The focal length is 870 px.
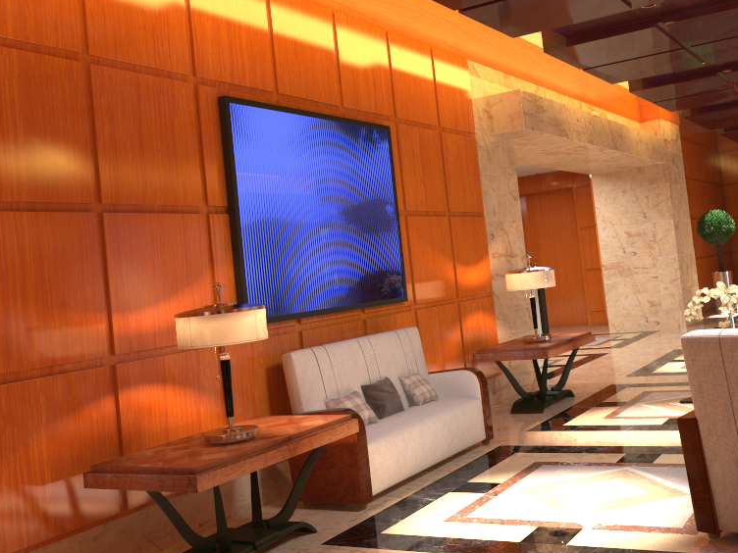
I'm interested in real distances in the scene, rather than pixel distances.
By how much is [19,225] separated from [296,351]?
194 cm

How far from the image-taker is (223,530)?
4.26m

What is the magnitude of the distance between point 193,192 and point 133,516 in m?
1.84

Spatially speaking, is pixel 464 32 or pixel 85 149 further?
pixel 464 32

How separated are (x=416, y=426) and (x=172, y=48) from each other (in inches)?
111

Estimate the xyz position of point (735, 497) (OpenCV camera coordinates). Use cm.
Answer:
(161, 97, 380)

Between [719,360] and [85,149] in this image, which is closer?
[719,360]

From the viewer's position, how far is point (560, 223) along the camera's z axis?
16.9m

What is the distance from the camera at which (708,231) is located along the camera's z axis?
15.8 meters

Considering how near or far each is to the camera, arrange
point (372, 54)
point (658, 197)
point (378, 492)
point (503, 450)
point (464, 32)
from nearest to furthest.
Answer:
point (378, 492) < point (503, 450) < point (372, 54) < point (464, 32) < point (658, 197)

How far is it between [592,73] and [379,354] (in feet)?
14.9

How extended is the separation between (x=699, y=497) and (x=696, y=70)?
23.8 ft

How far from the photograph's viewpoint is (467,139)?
334 inches

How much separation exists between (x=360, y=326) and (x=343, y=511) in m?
1.70

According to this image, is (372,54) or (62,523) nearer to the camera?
(62,523)

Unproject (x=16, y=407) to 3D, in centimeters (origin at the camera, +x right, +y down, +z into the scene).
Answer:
(-162, 60, 416)

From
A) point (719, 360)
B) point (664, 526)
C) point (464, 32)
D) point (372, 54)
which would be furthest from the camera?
point (464, 32)

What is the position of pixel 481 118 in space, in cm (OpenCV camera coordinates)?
(117, -165, 892)

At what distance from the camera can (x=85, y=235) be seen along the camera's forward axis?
4559 mm

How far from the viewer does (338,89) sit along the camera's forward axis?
6.63 metres

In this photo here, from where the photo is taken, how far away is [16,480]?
13.6 feet

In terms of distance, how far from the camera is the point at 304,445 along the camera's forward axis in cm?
451

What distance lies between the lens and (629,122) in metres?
13.8
